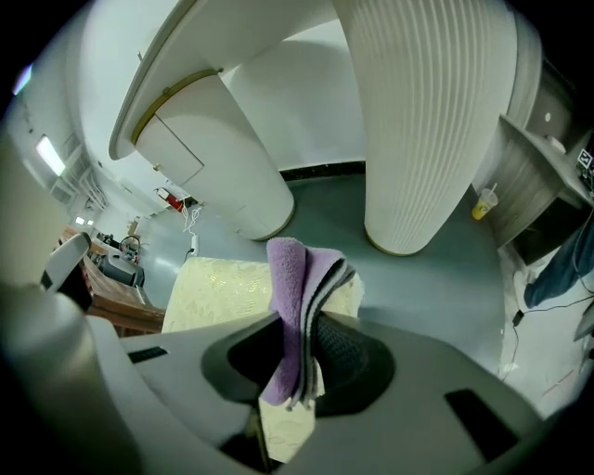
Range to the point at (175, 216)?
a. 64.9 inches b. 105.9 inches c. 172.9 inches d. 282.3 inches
a
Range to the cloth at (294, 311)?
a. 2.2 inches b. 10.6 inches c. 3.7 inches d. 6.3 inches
c
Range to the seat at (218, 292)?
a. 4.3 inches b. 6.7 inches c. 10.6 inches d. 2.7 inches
b
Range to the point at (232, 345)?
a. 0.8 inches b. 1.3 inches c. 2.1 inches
c
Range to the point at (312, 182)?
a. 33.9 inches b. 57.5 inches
a
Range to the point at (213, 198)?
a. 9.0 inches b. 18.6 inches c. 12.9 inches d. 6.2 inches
b
